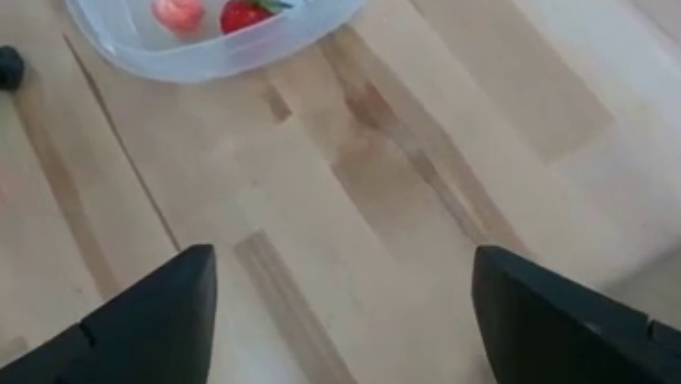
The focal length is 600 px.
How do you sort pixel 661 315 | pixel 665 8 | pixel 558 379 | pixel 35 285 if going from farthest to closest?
pixel 665 8, pixel 35 285, pixel 661 315, pixel 558 379

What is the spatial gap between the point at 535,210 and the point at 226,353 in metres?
0.163

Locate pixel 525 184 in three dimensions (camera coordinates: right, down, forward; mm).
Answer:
(90, -4, 299)

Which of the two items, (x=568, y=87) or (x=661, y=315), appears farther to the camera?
(x=568, y=87)

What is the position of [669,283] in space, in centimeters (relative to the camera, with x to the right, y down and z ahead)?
(14.6, 4.1, 27.5)

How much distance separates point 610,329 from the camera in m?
0.075

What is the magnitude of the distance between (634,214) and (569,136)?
1.85 inches

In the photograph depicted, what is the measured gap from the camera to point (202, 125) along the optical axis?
31.9cm

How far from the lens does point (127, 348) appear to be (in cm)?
6.6

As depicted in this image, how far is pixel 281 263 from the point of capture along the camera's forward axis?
0.295 m

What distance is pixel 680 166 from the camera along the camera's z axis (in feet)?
0.973

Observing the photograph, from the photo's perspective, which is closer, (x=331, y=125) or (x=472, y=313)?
(x=472, y=313)

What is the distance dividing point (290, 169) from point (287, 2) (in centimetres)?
10.0

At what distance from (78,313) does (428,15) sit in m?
0.243

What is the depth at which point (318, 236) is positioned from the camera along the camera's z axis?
298 mm

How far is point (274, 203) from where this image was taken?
0.304m

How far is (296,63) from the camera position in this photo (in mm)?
326

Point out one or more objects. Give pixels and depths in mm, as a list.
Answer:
- dark berry [0,65]: 317 mm
